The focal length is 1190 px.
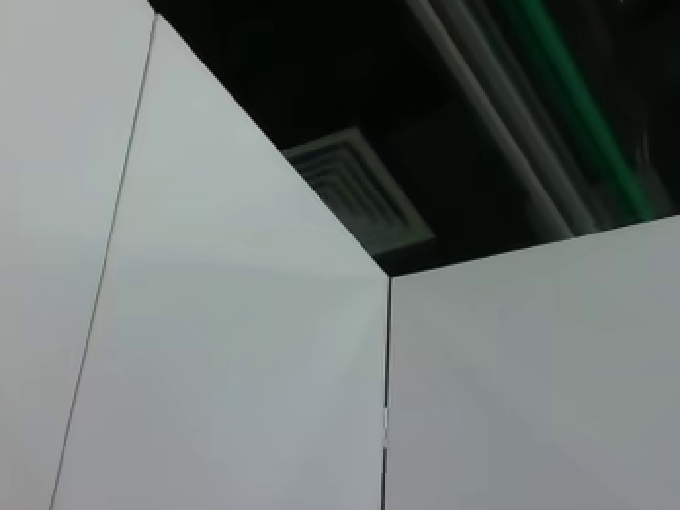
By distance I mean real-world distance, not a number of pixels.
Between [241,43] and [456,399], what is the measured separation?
237.5cm

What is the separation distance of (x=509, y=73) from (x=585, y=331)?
6.767 feet

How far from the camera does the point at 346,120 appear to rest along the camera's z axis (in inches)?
142.26

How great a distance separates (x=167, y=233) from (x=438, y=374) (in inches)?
15.22

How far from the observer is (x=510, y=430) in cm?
111.0

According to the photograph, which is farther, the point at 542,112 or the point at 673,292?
the point at 542,112

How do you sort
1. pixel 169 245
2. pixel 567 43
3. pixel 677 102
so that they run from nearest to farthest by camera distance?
1. pixel 169 245
2. pixel 567 43
3. pixel 677 102

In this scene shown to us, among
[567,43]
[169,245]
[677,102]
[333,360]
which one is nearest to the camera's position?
[169,245]

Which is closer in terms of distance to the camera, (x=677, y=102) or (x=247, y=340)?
(x=247, y=340)

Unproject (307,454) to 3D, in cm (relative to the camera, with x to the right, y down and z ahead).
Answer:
(-2.7, 16.9, 100.7)

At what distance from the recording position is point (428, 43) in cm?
297.7

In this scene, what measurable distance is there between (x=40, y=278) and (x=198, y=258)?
0.206 meters

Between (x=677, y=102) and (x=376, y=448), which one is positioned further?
(x=677, y=102)

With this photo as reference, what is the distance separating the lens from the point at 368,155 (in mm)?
3743

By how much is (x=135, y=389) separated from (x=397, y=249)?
3.336m

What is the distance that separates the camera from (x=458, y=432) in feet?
3.707

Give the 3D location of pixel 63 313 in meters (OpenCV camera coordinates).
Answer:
(-0.176, 0.037, 0.756)

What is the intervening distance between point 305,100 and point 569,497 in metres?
2.618

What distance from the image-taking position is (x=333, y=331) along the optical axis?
1.125m

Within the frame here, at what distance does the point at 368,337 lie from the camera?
119.5 centimetres

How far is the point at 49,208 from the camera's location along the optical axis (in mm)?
776

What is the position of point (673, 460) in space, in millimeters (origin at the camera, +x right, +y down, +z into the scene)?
(286, 176, 1030)

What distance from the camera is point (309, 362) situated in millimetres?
1063
